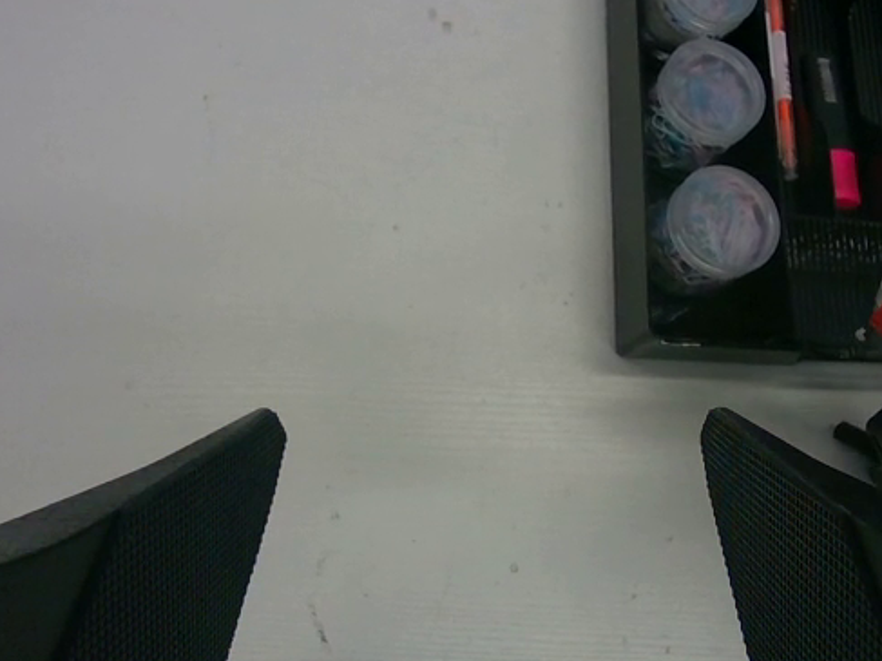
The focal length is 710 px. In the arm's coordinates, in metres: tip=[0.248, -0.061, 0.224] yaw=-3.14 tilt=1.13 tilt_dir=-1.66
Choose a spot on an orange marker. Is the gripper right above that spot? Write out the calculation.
Orange marker: at (774, 2)
Spot straight below the gripper: (419, 507)
Error right in the picture ≈ 0.215 m
Error up in the picture ≈ 0.321 m
Picture right, in the arm's axes = (cos(yaw), sin(yaw)) = (cos(-3.14), sin(-3.14)) = (-1.000, -0.002)
Picture up, in the arm's axes = (-sin(yaw), cos(yaw)) = (0.002, -1.000)
Move = error right × picture right + error up × picture up = 0.215 × (-1.000, -0.002) + 0.321 × (0.002, -1.000) = (-0.214, -0.321) m
New position = tip + move = (0.248, -0.061) + (-0.214, -0.321) = (0.034, -0.382) m
Distance to move = √((-0.214)² + (-0.321)²) = 0.386 m
Lined up (within 0.02 m)? 0.386 ≥ 0.02, so no
